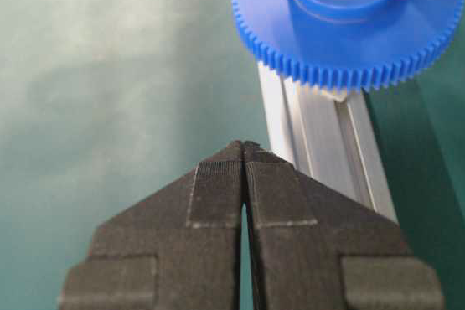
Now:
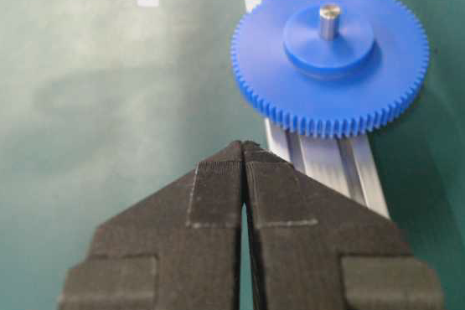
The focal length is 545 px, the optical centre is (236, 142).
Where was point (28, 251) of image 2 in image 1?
[25, 255]
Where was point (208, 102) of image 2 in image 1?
[208, 95]
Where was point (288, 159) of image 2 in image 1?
[292, 157]
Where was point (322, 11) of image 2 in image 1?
moved
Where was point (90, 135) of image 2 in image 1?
[87, 131]
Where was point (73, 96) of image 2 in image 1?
[68, 90]
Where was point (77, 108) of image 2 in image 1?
[72, 102]
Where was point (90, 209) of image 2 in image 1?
[88, 209]
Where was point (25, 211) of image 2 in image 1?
[21, 212]
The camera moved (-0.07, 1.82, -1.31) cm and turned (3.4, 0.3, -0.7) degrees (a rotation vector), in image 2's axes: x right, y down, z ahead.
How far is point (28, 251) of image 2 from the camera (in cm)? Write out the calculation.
Match in image 1: (25, 255)
Lens distortion: small
Corrected for the turn = (25, 255) rotated by (-3.4, -0.3, 0.7) degrees = (17, 287)
Disparity in y = 287 - 251 = 36 px
Pixels from centre = 287 - 142 = 145 px
Depth = (focal length × move down - pixels from centre × move ahead) / disparity = (545 × 1.82 - 145 × (-1.31)) / 36 = (991.9 - (-189.95)) / 36 = 1181.85 / 36 = 32.8 cm
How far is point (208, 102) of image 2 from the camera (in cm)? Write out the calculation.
Match in image 1: (208, 95)
Lens distortion: small
Corrected for the turn = (208, 95) rotated by (-3.4, -0.3, 0.7) degrees = (206, 127)
Disparity in y = 127 - 102 = 25 px
Pixels from centre = 127 - 142 = -15 px
Depth = (focal length × move down - pixels from centre × move ahead) / disparity = (545 × 1.82 - (-15) × (-1.31)) / 25 = (991.9 - 19.65) / 25 = 972.25 / 25 = 38.9 cm
